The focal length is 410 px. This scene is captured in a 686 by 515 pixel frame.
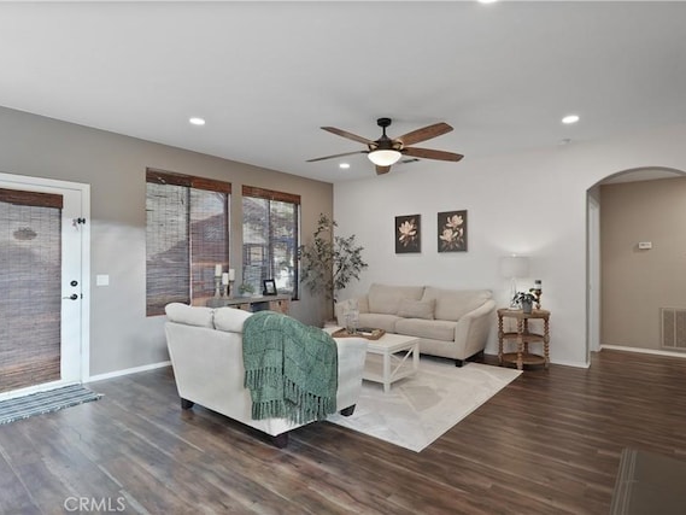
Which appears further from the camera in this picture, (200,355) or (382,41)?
(200,355)

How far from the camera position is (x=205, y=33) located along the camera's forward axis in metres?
2.72

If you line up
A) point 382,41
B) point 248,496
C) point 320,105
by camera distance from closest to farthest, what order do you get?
1. point 248,496
2. point 382,41
3. point 320,105

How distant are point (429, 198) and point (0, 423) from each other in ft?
18.4

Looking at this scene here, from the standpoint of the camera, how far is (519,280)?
5.53 meters

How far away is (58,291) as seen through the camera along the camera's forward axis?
4.41 meters

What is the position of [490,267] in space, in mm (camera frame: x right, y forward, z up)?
(2129, 5796, -139)

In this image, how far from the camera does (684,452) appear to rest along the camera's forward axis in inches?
106

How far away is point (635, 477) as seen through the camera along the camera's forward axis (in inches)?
92.7

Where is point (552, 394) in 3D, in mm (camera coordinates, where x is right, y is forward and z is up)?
(2086, 3961, -1365)

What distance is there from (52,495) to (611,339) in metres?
6.96

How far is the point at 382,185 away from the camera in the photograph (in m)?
7.00

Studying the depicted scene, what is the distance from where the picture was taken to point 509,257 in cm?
527

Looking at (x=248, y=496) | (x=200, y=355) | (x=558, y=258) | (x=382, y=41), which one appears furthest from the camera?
(x=558, y=258)

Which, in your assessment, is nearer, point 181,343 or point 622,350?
point 181,343

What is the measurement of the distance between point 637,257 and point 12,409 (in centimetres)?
781

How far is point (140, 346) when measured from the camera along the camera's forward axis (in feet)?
16.5

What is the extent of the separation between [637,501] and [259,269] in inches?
209

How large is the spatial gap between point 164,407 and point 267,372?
1.59 meters

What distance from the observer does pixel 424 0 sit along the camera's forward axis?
91.7 inches

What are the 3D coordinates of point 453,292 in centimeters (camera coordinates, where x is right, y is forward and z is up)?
(163, 589, -51)

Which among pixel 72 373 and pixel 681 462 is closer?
pixel 681 462

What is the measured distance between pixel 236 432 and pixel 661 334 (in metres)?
6.01
